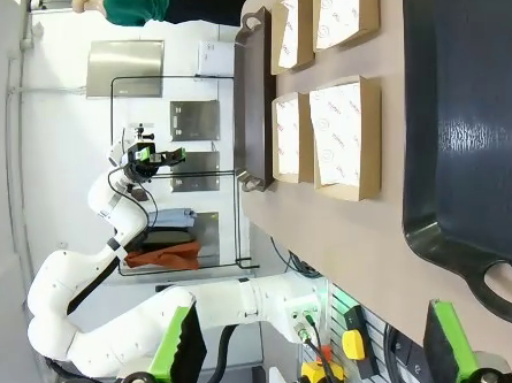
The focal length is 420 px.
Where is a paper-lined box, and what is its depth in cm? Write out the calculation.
Position in the image: (291, 109)
Endpoints: (292, 94), (293, 182)
Apparent size = √((293 − 292)² + (182 − 94)²) = 88 px
Actual size ≈ 14.2 cm
Depth = focal length × actual size / apparent size = 420 × 14.2 / 88 = 67.8 cm
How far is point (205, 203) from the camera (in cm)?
414.5
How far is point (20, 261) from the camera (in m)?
3.38
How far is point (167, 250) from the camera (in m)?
3.93
